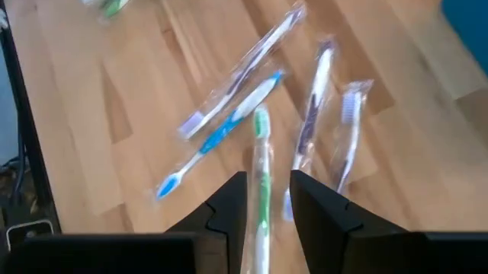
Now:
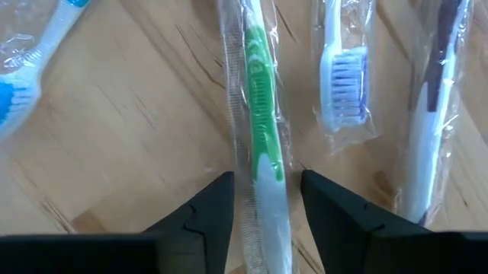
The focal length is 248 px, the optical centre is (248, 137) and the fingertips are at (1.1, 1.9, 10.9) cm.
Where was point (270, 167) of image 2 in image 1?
[262, 229]
